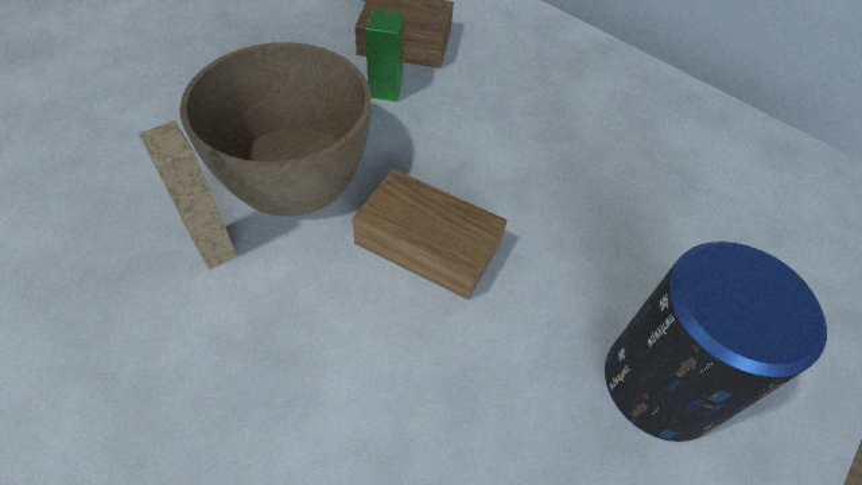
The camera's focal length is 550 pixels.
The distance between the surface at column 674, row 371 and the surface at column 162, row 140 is 300 mm.
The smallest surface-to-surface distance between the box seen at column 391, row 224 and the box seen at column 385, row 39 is 110 mm.
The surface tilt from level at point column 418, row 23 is 0 degrees.
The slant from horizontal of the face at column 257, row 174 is 87 degrees.
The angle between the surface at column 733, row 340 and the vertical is 90 degrees.
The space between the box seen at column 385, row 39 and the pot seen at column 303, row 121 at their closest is 41 mm.
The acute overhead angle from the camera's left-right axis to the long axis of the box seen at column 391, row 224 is 28 degrees.
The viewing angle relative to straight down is 36 degrees.
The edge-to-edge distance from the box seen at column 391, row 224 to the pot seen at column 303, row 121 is 23 mm.
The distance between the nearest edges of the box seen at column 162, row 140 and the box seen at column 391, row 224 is 83 mm.
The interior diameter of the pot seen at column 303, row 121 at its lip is 120 mm.
